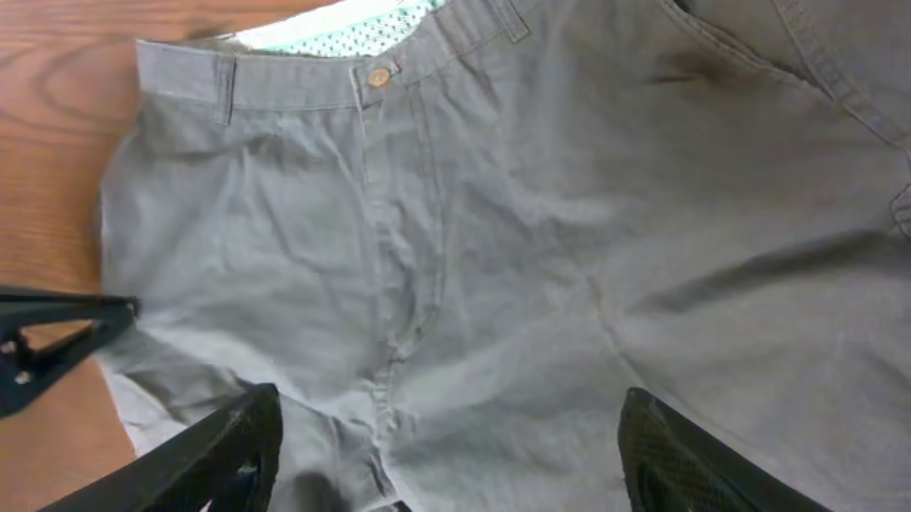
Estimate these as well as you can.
How far to go forward till I'm level with the grey cloth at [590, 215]?
[a] 18cm
[b] 12cm
a
Does the grey cloth lie on the left-hand or right-hand side of the gripper?
[a] left
[b] right
b
After going 20cm forward, am I still short of the waistband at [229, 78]?
[a] No
[b] Yes
b
How far apart sideways are the gripper tips and the waistband, and in what direction?
[a] right by 17cm
[b] left by 17cm
b
